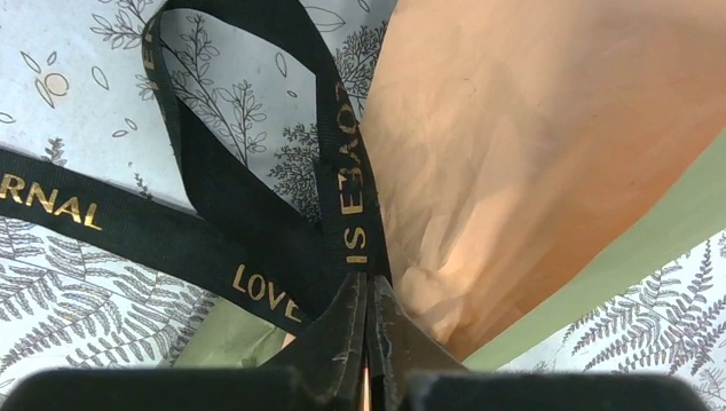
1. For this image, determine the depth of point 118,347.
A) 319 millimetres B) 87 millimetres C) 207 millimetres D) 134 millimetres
C
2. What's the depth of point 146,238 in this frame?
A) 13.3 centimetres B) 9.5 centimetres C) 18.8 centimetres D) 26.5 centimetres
C
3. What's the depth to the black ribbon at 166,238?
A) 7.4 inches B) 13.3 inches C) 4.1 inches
A
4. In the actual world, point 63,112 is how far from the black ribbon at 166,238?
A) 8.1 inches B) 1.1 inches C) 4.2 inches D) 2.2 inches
D
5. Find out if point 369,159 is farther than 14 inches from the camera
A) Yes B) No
B
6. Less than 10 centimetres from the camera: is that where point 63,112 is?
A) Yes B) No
B
